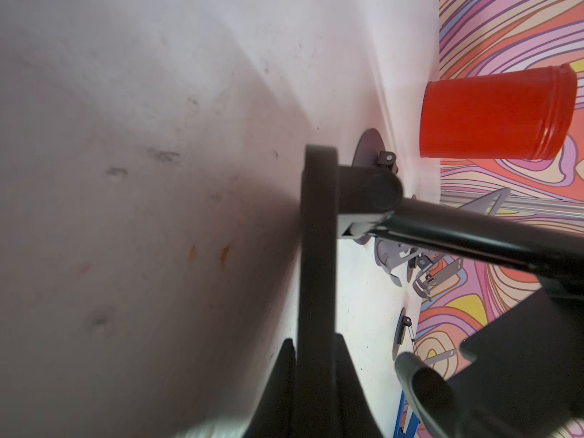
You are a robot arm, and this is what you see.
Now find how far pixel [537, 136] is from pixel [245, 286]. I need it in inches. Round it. about 15 inches
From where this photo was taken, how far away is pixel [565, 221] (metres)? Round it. about 0.67 metres
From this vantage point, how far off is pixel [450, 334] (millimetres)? about 713 millimetres
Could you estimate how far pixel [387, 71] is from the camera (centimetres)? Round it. about 19 centimetres
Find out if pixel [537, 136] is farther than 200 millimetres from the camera yes
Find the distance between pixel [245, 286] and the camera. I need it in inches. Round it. about 4 inches
